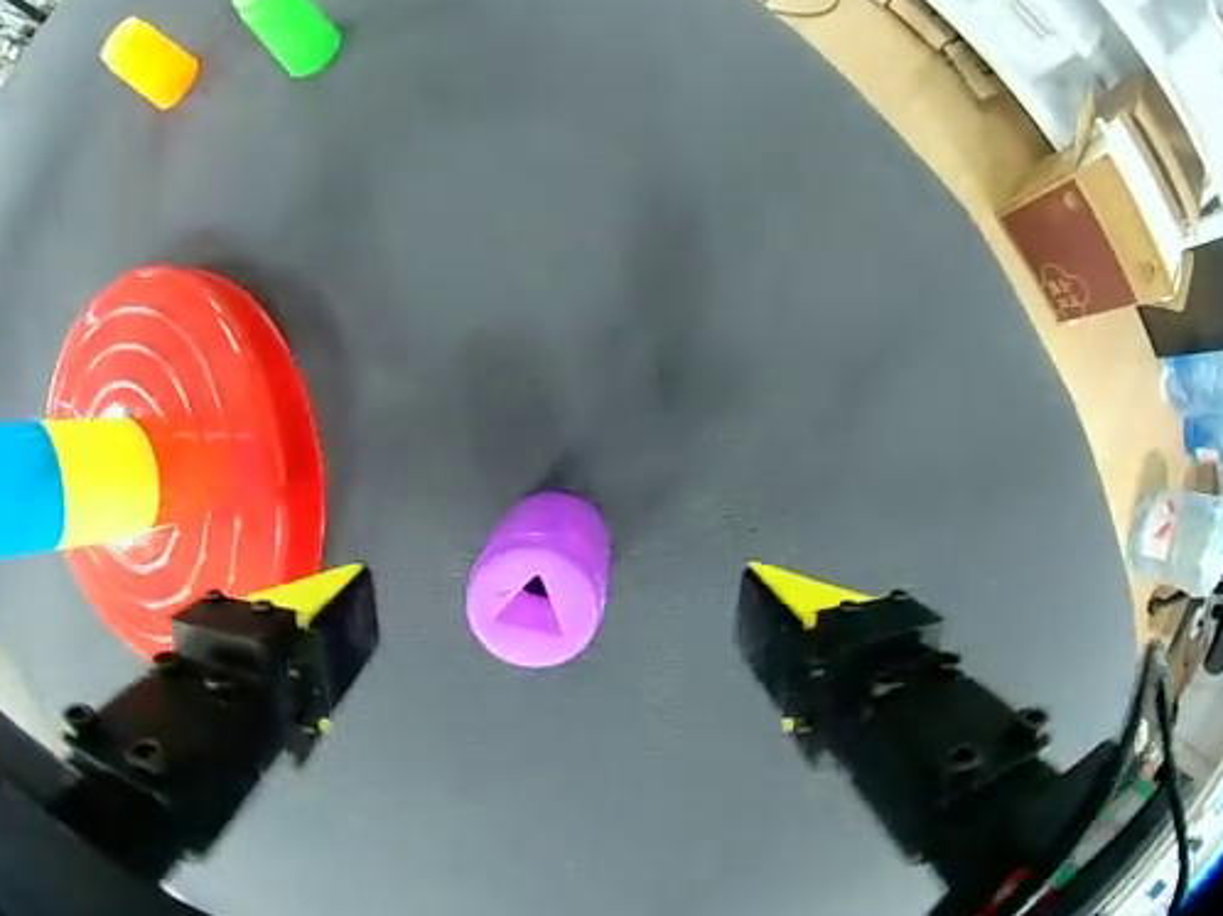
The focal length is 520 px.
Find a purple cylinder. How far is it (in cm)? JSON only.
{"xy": [541, 573], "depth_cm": 10.5}
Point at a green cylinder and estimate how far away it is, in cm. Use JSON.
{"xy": [273, 3], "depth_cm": 13.3}
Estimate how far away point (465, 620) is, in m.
0.159
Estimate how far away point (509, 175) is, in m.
0.161
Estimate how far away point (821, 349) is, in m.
0.151
